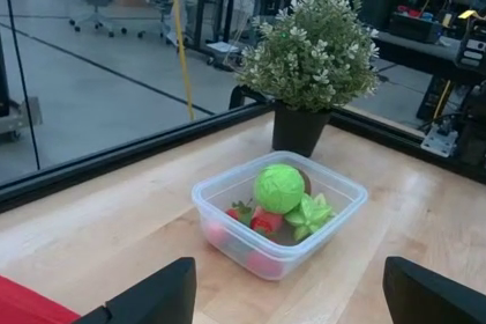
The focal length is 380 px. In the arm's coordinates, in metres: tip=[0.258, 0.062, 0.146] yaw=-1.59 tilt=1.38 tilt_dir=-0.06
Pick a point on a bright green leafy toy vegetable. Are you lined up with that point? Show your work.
Bright green leafy toy vegetable: at (311, 214)
Where the gripper would land if lowered straight down: below the picture
Gap right in the picture ≈ 0.063 m
Gap up in the picture ≈ 0.223 m
Picture right, in the arm's axes = (cos(yaw), sin(yaw)) = (cos(-1.59), sin(-1.59)) = (-0.019, -1.000)
Picture up, in the arm's axes = (-sin(yaw), cos(yaw)) = (1.000, -0.019)
Move = gap right · picture right + gap up · picture up = 0.063 · (-0.019, -1.000) + 0.223 · (1.000, -0.019) = (0.222, -0.067) m
Goal = tip + move = (0.258, 0.062) + (0.222, -0.067) = (0.480, -0.005) m
Length of the move = √(0.222² + (-0.067)²) = 0.232 m
Lined up (within 0.02 m)? 0.232 ≥ 0.02, so no
